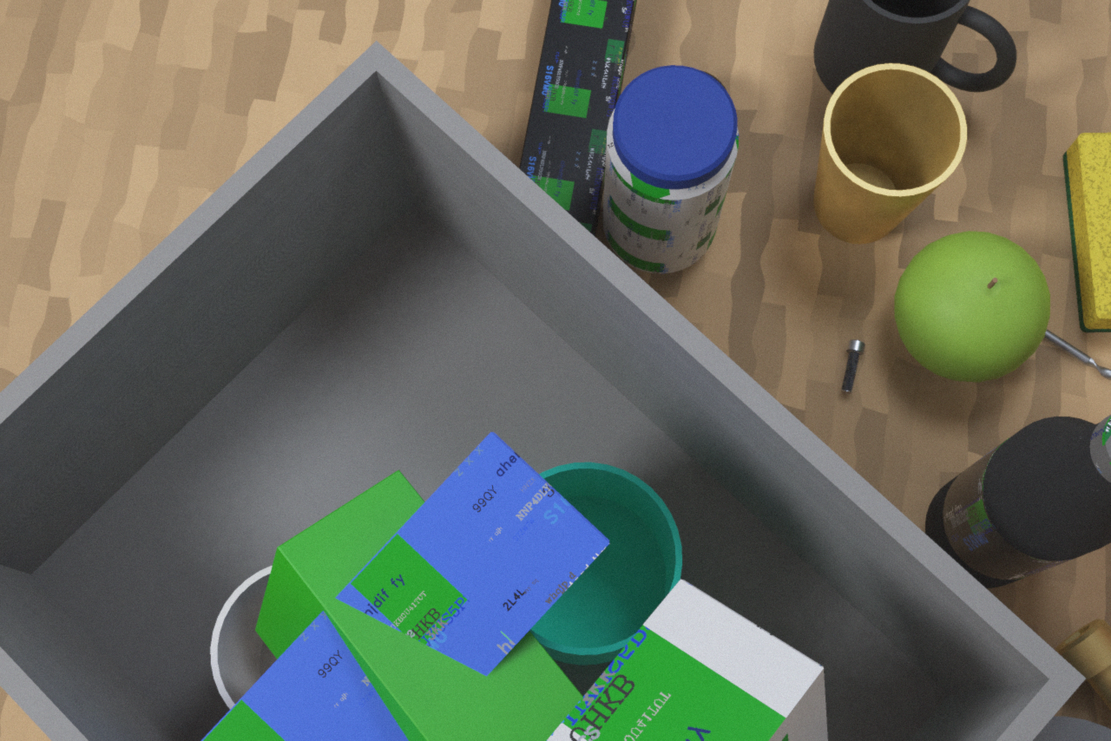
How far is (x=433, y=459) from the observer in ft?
2.612

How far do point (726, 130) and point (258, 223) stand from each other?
21.7 cm

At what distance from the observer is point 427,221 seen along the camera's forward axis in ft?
2.718

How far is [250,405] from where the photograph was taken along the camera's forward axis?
804mm

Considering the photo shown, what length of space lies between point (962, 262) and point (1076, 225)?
103mm

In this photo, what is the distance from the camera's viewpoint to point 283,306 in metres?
0.789

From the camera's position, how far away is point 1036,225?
82.7cm

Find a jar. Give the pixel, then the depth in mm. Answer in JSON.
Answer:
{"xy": [667, 167], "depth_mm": 690}

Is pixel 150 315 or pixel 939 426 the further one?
pixel 939 426

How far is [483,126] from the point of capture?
84.5 cm

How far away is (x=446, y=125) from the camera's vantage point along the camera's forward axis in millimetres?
662

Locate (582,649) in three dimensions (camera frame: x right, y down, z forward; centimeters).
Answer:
(1.2, 12.7, 69.0)

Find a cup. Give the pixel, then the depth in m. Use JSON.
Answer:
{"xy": [884, 149], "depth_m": 0.812}

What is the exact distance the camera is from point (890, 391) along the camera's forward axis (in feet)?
2.641

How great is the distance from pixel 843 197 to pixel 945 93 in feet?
0.228

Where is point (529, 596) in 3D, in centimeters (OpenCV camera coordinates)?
(-1.0, 8.6, 58.2)

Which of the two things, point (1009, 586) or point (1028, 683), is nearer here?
point (1028, 683)

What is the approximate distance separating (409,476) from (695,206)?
0.684 feet

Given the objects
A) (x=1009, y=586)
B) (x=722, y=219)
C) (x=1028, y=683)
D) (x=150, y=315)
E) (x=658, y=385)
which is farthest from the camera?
(x=722, y=219)
